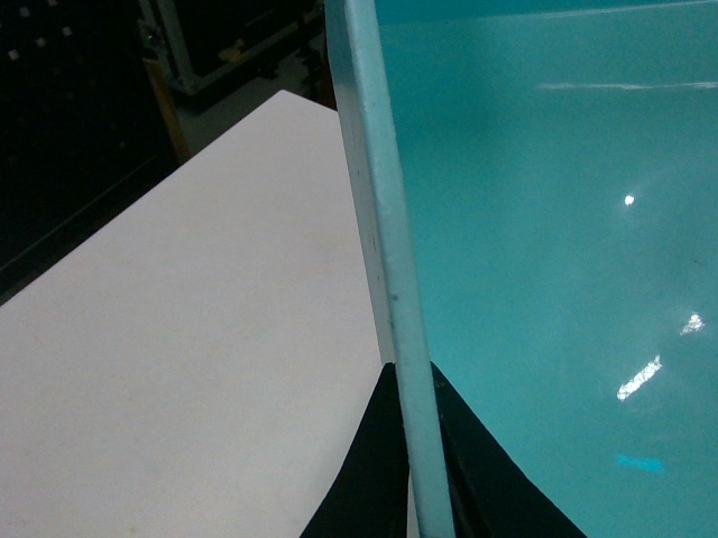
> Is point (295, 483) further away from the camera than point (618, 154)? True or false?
true
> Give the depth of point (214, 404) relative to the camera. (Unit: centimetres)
35.3 centimetres
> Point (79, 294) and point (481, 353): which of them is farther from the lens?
point (79, 294)
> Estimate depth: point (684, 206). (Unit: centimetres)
17.3 centimetres
